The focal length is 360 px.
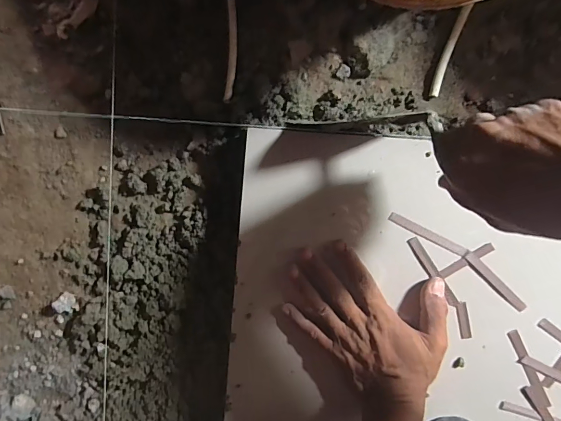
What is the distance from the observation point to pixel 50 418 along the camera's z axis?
503mm

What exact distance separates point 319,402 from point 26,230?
441 mm

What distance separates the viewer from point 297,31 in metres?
0.43

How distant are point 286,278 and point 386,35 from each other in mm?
288

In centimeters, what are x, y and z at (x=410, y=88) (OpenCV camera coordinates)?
(14.6, -13.9, 42.4)

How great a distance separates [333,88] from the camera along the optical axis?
432 mm

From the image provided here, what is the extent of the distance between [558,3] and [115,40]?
504 mm

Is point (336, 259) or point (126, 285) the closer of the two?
point (336, 259)

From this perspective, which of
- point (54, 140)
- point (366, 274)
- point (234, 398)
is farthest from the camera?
point (54, 140)

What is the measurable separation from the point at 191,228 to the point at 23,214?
24.2 cm

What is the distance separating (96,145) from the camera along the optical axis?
46.5cm

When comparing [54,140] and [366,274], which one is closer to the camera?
[366,274]

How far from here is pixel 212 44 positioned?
17.13 inches

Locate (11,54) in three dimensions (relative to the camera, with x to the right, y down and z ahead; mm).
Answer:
(-347, -201, 451)

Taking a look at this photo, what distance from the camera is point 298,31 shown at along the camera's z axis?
17.02 inches

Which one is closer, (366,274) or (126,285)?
(366,274)

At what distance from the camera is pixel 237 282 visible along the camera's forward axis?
41.2 centimetres

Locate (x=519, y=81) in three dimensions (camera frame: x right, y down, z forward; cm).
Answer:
(26.4, -14.3, 42.1)

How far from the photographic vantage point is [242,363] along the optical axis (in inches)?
16.52

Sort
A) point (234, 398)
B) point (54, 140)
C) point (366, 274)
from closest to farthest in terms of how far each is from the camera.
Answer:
point (366, 274) → point (234, 398) → point (54, 140)

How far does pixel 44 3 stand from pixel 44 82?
96 mm

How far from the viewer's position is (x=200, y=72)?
1.437 feet

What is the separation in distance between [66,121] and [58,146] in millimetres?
36
